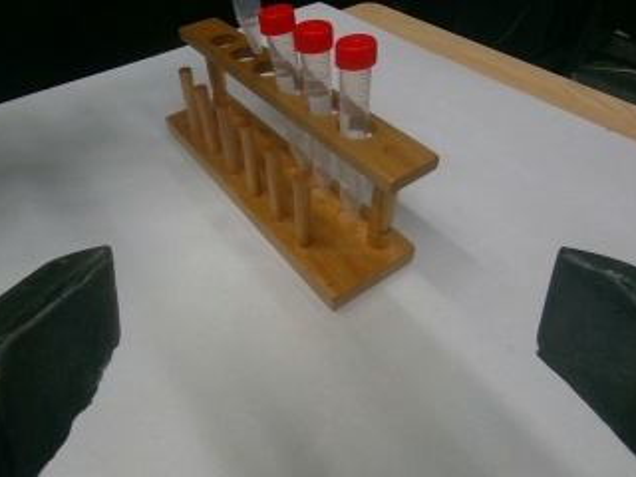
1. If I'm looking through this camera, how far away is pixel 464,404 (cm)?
22.9 cm
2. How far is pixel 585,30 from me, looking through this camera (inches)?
56.1 in
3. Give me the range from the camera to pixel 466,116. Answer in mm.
408 mm
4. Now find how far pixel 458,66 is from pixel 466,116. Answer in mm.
96 mm
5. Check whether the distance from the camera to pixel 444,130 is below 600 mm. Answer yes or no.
Yes
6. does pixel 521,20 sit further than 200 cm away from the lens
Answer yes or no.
No
